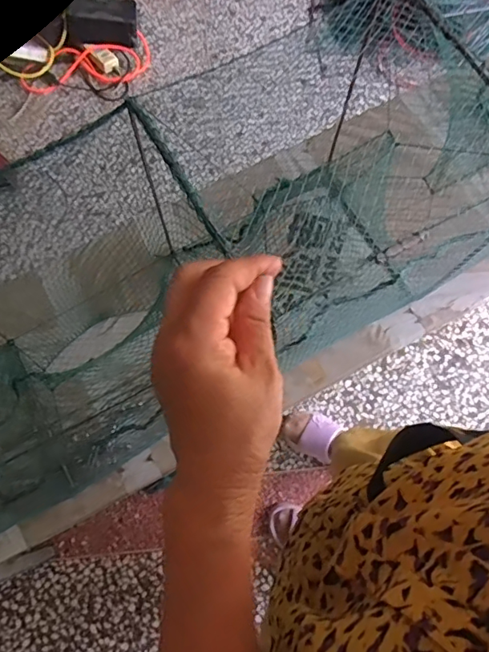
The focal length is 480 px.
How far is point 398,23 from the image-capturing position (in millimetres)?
1428

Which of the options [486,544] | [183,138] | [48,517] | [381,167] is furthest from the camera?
[183,138]

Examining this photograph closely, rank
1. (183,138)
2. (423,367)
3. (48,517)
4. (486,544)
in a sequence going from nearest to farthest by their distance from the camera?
(486,544)
(48,517)
(423,367)
(183,138)

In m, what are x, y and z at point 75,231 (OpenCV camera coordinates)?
(-0.211, -0.118, 0.607)

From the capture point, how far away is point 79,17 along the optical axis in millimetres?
1384

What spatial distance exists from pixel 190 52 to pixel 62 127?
1.469 feet

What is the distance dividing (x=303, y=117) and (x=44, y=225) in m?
1.018

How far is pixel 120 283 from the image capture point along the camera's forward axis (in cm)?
59.5

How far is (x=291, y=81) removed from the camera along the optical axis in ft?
4.707

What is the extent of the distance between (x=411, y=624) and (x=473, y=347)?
1.155m

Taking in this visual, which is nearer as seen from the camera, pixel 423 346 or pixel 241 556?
pixel 241 556

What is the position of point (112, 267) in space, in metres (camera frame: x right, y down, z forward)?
(-0.162, -0.072, 0.597)

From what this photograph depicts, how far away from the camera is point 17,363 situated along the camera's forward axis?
22.51 inches

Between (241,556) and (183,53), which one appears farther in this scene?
(183,53)

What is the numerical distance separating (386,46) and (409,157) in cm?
105.8

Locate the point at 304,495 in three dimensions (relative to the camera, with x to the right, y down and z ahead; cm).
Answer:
(14.2, 40.4, 115.4)

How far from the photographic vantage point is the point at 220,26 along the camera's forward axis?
1.491 metres

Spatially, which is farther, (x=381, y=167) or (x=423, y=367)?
(x=423, y=367)

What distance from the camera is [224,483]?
227mm

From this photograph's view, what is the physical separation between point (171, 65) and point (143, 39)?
0.112m

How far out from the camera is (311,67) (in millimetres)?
1432

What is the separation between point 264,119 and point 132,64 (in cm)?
43.2

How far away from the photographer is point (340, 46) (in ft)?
4.691
